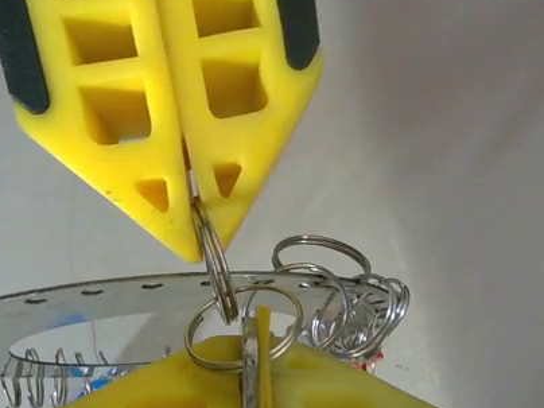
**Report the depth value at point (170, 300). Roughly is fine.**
151 mm

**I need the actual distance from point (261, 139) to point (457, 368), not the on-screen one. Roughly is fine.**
254 mm

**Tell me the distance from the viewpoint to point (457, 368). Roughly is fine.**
298 mm

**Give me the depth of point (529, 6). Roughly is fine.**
448 mm

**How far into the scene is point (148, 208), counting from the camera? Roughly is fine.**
88 mm

